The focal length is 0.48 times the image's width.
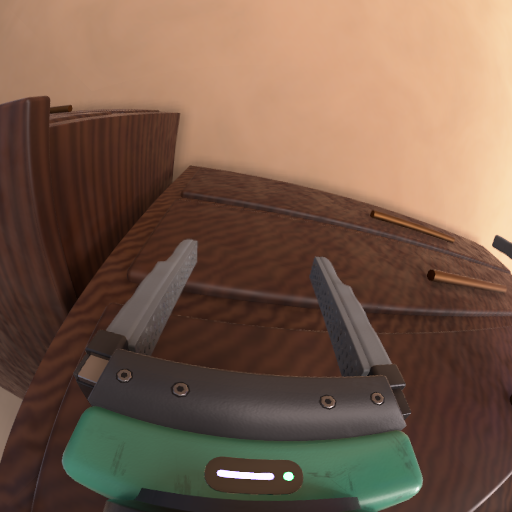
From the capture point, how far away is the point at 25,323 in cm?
21.7

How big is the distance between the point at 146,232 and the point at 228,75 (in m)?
0.518

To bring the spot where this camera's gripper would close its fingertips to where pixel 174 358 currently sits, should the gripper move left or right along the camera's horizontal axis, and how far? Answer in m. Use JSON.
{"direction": "left", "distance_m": 0.059}

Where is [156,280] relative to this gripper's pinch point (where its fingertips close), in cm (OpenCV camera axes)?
(-4.7, 0.9, -5.9)

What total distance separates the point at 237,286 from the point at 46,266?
196 millimetres

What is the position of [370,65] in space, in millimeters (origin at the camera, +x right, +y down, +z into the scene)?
(341, -568, 511)

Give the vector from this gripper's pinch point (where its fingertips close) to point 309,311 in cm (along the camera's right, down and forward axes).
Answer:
(5.9, 5.8, 8.8)

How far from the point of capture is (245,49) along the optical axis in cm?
49.7

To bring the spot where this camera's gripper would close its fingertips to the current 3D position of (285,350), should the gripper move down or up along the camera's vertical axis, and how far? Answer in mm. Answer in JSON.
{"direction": "down", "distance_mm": 75}

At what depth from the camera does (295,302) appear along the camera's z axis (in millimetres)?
254

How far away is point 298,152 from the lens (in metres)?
0.670

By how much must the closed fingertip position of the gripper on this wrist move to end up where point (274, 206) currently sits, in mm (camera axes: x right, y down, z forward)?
(37, -100, 304)

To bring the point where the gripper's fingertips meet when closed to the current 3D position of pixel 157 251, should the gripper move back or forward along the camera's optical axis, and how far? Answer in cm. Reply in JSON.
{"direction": "forward", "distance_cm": 9.7}

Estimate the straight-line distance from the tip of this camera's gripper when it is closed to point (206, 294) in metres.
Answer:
0.097

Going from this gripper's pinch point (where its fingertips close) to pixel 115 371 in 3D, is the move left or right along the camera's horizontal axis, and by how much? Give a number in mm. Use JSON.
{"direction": "left", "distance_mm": 36}

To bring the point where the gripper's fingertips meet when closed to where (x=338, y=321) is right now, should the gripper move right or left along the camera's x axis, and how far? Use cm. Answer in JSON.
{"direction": "right", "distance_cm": 3.9}

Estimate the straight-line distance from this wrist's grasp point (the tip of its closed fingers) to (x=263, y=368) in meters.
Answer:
0.083

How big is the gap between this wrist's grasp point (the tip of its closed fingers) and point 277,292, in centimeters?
9.4

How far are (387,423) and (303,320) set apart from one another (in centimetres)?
19.9

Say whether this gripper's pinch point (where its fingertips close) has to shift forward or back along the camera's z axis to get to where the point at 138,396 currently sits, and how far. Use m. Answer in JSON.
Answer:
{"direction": "back", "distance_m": 0.122}
